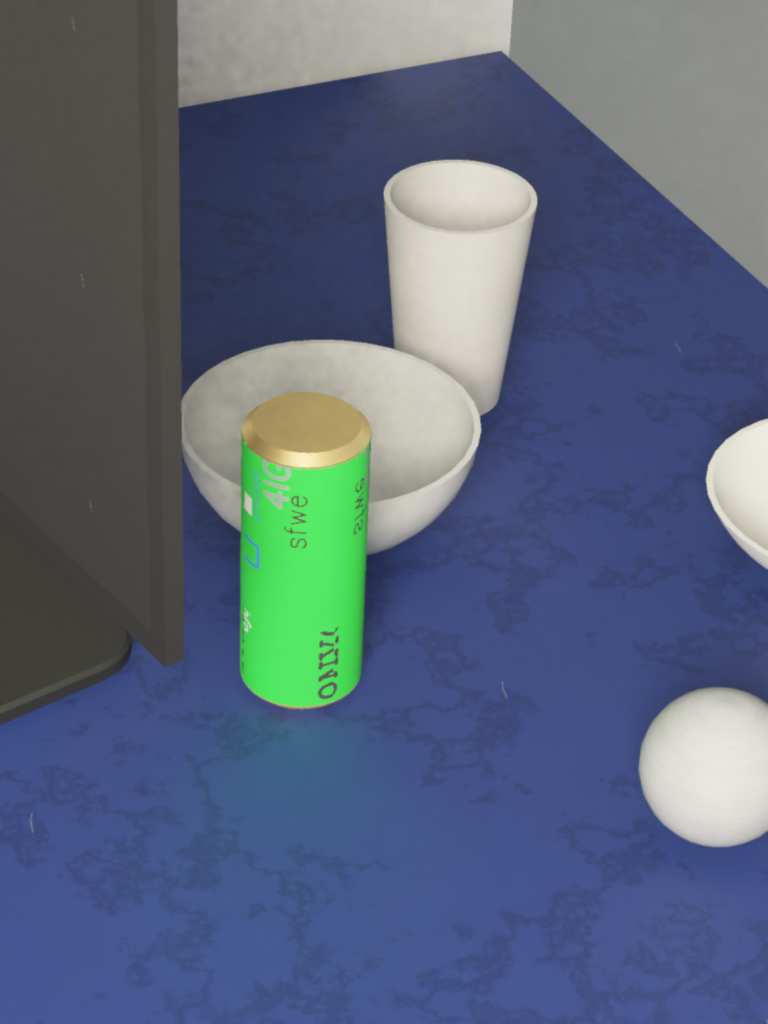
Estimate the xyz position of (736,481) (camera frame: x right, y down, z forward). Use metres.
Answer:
(0.168, -0.015, 1.222)

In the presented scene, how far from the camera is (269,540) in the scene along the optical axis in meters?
1.053

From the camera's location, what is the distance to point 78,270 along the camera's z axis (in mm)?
858

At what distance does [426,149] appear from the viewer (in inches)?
60.14

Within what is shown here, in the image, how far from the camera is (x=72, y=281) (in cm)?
86.5

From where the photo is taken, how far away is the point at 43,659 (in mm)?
1111

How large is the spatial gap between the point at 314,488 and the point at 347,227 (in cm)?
44.1

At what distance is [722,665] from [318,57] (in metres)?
0.605

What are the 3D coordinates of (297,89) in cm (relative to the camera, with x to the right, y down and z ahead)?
(-5.3, -26.1, 158.5)

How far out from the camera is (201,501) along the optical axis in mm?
1228

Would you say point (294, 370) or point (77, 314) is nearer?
point (77, 314)

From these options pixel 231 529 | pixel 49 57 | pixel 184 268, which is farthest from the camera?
pixel 184 268

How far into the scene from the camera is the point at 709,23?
3193 millimetres

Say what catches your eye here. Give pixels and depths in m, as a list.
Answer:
- cup (458, 269): 1.231 m
- ball (709, 766): 1.006 m

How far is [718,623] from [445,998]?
26.8 cm

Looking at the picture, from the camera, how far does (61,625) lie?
3.710ft

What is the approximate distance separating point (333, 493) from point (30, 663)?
0.167 metres
